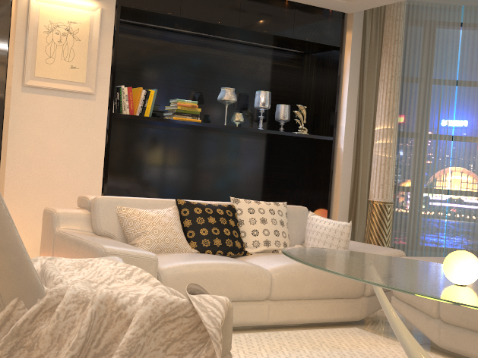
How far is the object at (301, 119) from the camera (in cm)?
675.9
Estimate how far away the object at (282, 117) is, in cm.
696.2
